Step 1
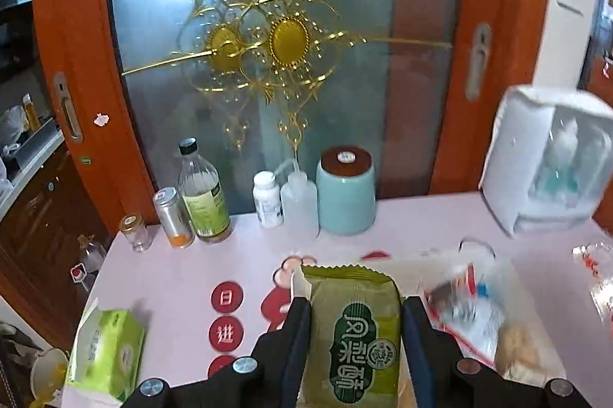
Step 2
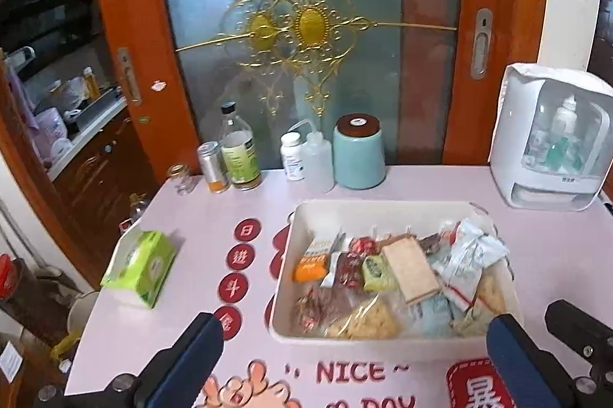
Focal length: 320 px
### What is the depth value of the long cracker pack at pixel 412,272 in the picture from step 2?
roughly 45.3cm

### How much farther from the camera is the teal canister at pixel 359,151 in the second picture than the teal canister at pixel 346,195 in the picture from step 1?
7.9cm

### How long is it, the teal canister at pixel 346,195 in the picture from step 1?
roughly 16.0cm

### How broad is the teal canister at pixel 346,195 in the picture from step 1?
roughly 9.9cm

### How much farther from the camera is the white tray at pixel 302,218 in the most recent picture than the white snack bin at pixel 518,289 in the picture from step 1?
12.4cm

